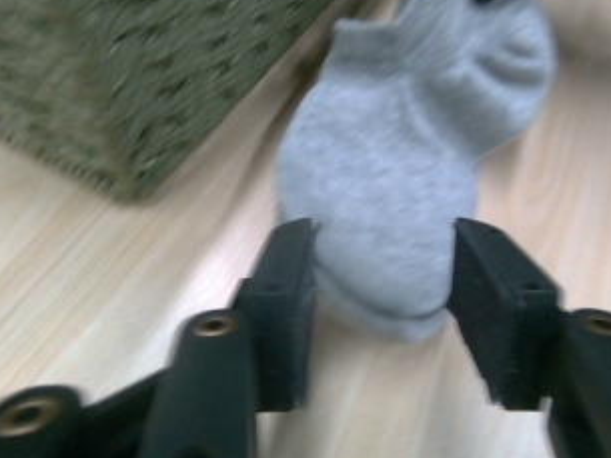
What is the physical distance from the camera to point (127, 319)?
0.134m

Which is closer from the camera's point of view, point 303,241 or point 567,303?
point 303,241

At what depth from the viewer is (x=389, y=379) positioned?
133mm

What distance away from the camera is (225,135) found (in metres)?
0.175

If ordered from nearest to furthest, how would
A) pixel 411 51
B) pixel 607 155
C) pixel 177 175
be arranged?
pixel 411 51
pixel 177 175
pixel 607 155

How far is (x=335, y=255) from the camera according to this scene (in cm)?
9.9

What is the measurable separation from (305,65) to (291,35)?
0.015 meters

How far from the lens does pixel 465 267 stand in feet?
0.278

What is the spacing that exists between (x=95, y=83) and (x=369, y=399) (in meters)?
0.114

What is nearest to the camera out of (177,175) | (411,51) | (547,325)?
(547,325)

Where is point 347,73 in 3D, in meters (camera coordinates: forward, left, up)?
(0.144, -0.014, 0.052)

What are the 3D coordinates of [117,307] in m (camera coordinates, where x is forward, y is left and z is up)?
(0.135, 0.056, -0.024)

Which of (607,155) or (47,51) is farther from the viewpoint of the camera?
(607,155)

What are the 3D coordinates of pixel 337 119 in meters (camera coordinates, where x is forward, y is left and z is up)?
(0.124, -0.009, 0.032)

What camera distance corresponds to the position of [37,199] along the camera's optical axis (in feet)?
0.494

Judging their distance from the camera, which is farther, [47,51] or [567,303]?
[567,303]

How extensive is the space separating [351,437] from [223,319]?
7.7cm

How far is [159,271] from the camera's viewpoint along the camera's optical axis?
0.143 meters

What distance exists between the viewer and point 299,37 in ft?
0.684

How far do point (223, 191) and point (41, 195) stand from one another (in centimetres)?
5.9

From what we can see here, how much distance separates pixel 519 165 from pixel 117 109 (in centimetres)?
16.2

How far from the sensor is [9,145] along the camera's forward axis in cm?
15.9

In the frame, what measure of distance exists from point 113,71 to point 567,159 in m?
0.190
